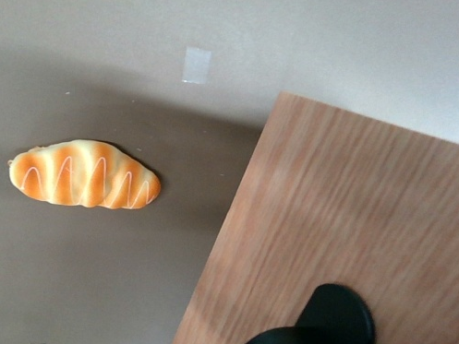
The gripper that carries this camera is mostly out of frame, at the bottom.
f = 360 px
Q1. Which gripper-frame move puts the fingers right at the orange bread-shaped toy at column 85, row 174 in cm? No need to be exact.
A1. Move the gripper 7 cm to the left, 6 cm up and 16 cm forward.

